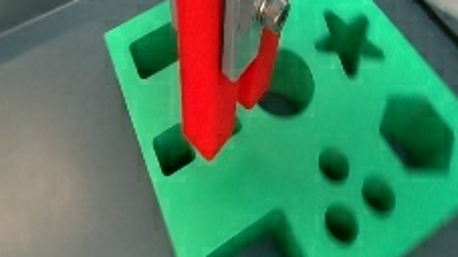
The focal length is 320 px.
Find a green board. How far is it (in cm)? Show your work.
Pixel: (350, 158)
Opposite edges: (159, 205), (444, 85)
Size in pixels = √((444 - 159)² + (205 - 85)²) = 309 px
Physical size ≈ 23.1 cm
Distance from the camera = focal length · physical size / size in pixels = 320 · 23.1 / 309 = 23.9 cm
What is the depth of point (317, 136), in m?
0.23
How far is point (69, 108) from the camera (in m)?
0.32
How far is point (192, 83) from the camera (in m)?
0.16
